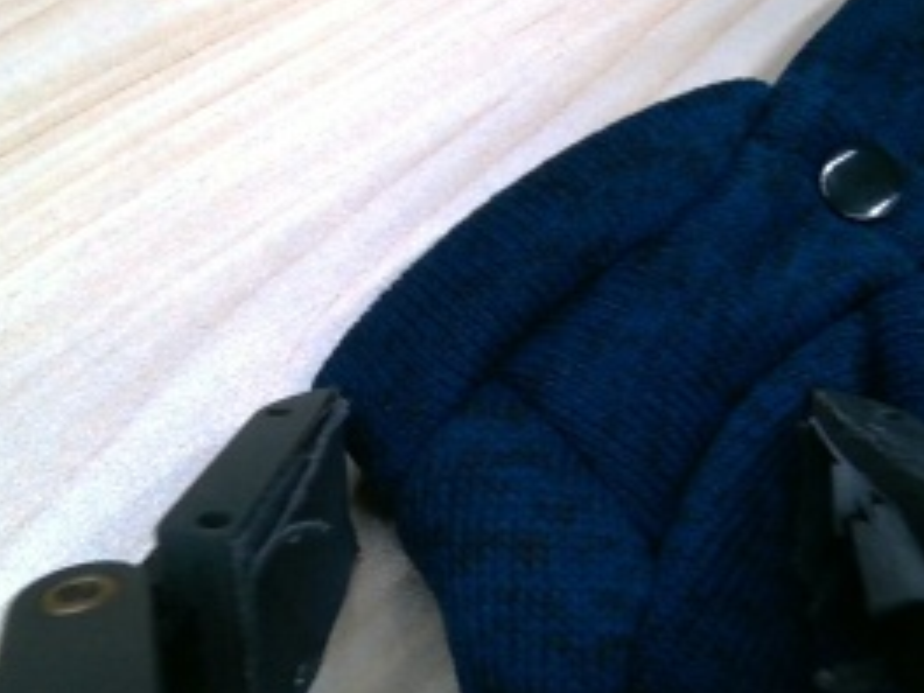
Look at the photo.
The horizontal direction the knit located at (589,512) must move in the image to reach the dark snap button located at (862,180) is right.
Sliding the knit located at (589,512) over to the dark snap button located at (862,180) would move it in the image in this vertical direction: up.
